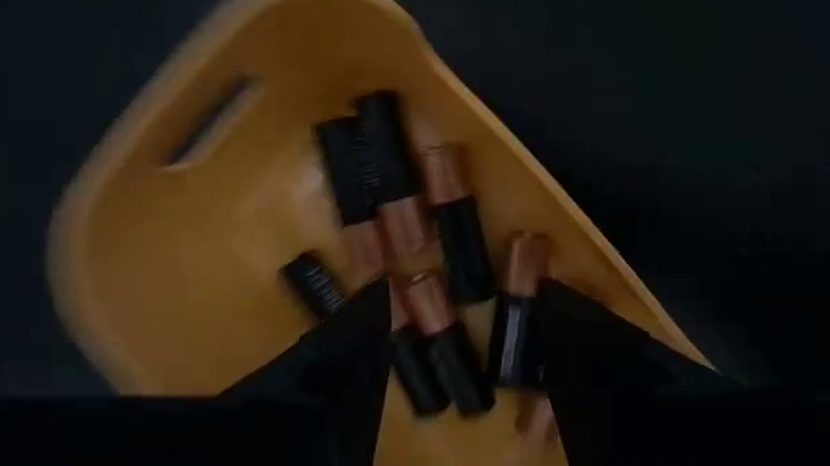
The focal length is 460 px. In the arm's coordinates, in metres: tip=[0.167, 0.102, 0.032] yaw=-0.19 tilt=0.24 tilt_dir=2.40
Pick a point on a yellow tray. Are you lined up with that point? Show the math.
Yellow tray: at (173, 228)
Going straight down, the gripper lands at: (470, 255)
Offset right in the picture: about -0.080 m
Offset up in the picture: about 0.011 m
Picture right, in the arm's axes = (cos(yaw), sin(yaw)) = (cos(-0.19), sin(-0.19)) = (0.982, -0.189)
Picture up, in the arm's axes = (-sin(yaw), cos(yaw)) = (0.189, 0.982)
Move = offset right * picture right + offset up * picture up = -0.080 * (0.982, -0.189) + 0.011 * (0.189, 0.982) = (-0.076, 0.026) m
New position = tip + move = (0.167, 0.102) + (-0.076, 0.026) = (0.091, 0.128) m
Distance to move = sqrt((-0.076)^2 + 0.026^2) = 0.080 m
Lined up (within 0.02 m)? 0.080 >= 0.02, so no
